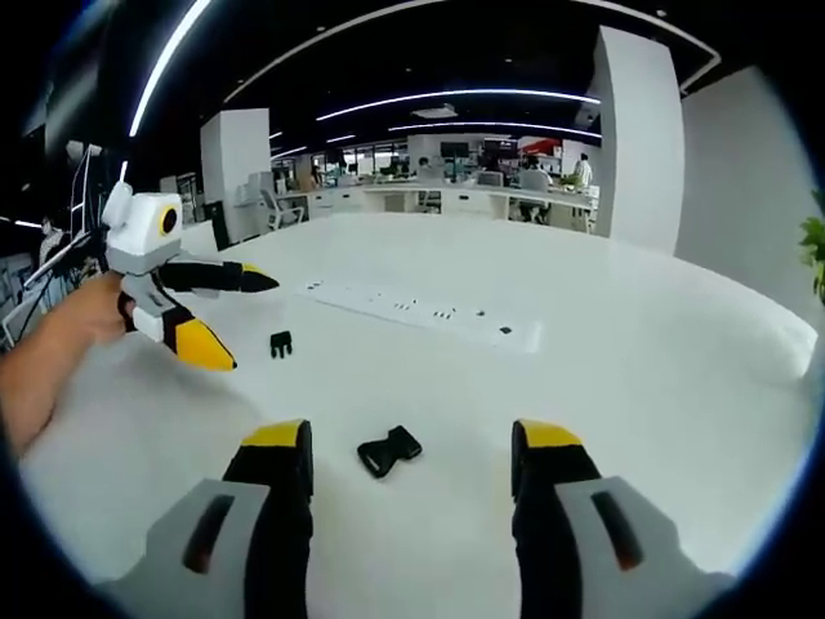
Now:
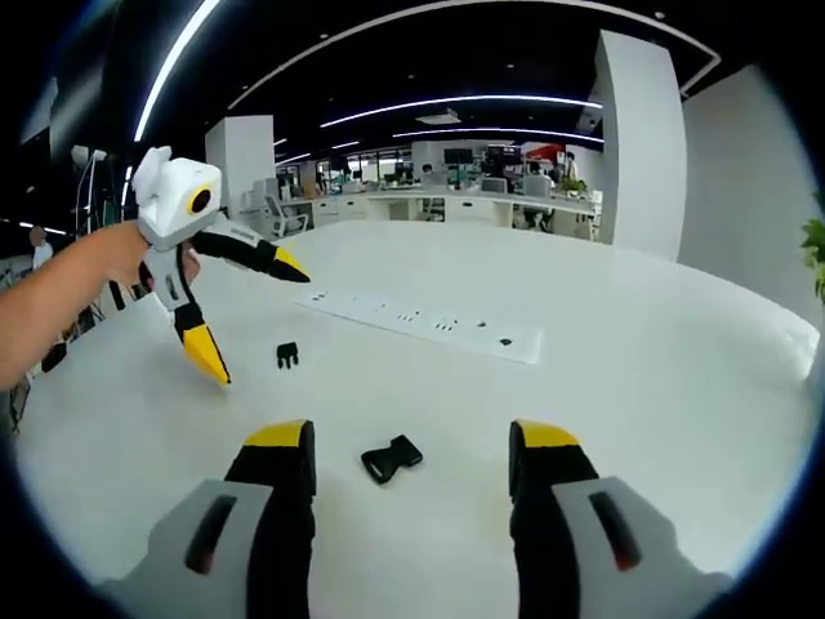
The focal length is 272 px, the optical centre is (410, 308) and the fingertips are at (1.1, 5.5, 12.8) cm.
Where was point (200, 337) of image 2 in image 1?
[193, 328]
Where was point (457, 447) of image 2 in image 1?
[457, 438]
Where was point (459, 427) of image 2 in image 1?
[458, 417]
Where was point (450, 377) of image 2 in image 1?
[448, 365]
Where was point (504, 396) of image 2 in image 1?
[503, 386]
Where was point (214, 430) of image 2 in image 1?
[210, 419]
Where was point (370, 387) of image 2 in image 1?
[366, 376]
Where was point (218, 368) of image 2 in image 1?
[219, 352]
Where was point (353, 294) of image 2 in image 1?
[348, 284]
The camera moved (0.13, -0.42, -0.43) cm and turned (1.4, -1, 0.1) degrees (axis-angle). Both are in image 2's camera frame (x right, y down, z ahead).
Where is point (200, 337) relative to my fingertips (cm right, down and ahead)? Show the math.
Same point in image 1: (193, 328)
Lens distortion: too large to triangulate
Estimated depth ≈ 15.5 cm
Right of the camera ≈ -15.5 cm
Down from the camera ≈ 2.1 cm
Offset = (right, down, depth) - fingertips = (-15.5, 2.1, 15.5) - (1.1, 5.5, 12.8) = (-16.6, -3.4, 2.7) cm
Is that point where the fingertips would close? no
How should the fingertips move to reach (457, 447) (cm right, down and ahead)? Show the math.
Same point in image 1: (457, 438)
Lens distortion: small
Without the rotation = (457, 438) rotated by (-1.4, 1, -0.1) degrees = (463, 447)
Shift in x = 463 - 457 = 6 px, too small to triangulate
Estimated depth ≈ 13.5 cm
Right of the camera ≈ 2.6 cm
Down from the camera ≈ 7.7 cm
Offset = (right, down, depth) - fingertips = (2.6, 7.7, 13.5) - (1.1, 5.5, 12.8) = (1.5, 2.2, 0.7) cm
Is that point where the fingertips would close? no
